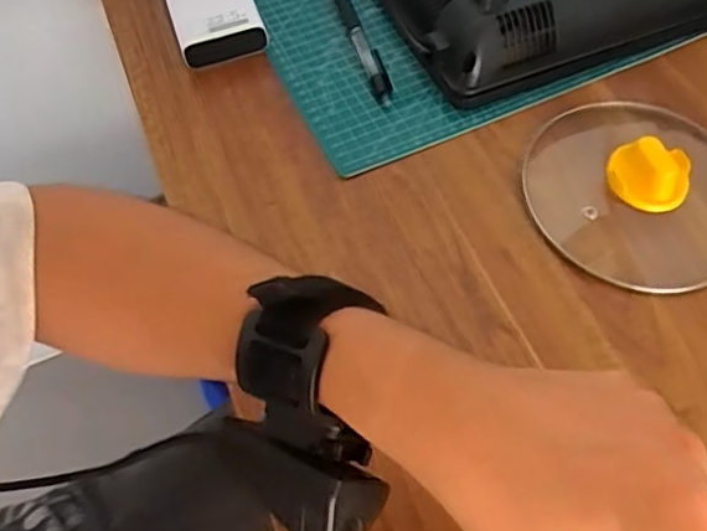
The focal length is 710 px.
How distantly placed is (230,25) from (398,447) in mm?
410

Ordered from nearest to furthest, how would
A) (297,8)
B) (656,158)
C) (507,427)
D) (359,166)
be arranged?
(507,427) → (656,158) → (359,166) → (297,8)

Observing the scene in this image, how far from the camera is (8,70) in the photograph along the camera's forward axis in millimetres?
854

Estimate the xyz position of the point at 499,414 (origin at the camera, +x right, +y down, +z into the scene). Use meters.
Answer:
(0.045, 0.046, 0.221)

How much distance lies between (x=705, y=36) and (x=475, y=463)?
0.492 m

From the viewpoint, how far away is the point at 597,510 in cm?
20.9

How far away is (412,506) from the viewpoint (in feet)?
1.303

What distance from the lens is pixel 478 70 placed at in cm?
51.5

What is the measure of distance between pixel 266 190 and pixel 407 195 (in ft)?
0.328

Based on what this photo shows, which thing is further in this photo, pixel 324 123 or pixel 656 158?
pixel 324 123

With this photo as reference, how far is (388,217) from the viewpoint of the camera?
48.2cm

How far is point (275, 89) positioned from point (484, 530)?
406 millimetres

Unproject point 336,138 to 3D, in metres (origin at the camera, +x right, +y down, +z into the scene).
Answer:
(-0.012, -0.094, 0.518)

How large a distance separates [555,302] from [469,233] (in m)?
0.072

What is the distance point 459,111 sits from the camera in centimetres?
52.5

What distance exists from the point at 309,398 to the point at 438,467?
0.052 m

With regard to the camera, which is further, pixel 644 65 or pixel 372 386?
pixel 644 65

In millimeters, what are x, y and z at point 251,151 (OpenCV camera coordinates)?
(-74, -84, 517)

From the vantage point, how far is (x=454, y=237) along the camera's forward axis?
47.2 cm

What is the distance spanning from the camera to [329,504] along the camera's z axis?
0.255 m

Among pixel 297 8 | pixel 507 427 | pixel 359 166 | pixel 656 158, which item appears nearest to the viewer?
pixel 507 427

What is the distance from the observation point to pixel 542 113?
1.738ft

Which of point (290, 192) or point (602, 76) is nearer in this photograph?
point (290, 192)
